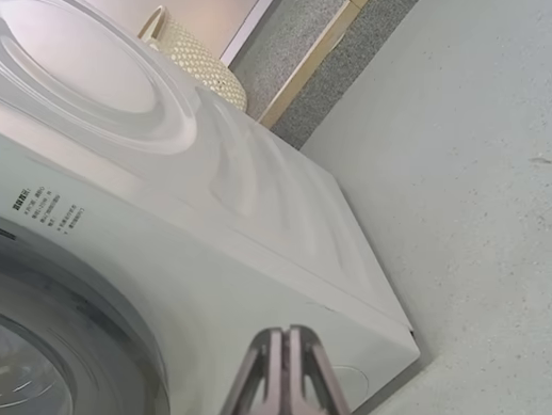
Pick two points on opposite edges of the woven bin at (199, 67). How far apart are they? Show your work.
Real span ≈ 26.5 cm
Opposite edges: (148, 19), (244, 110)
Span in pixels = sqrt((244 - 148)^2 + (110 - 19)^2) = 132 px
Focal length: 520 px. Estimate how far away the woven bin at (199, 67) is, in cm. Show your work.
Distance from the camera = focal length * real span / span in pixels = 520 * 26.5 / 132 = 104.4 cm
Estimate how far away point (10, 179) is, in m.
0.406
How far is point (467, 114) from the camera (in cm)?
80.4
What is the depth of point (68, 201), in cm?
42.6
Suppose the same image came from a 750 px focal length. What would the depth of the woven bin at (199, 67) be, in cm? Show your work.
Distance from the camera = focal length * real span / span in pixels = 750 * 26.5 / 132 = 150.6 cm
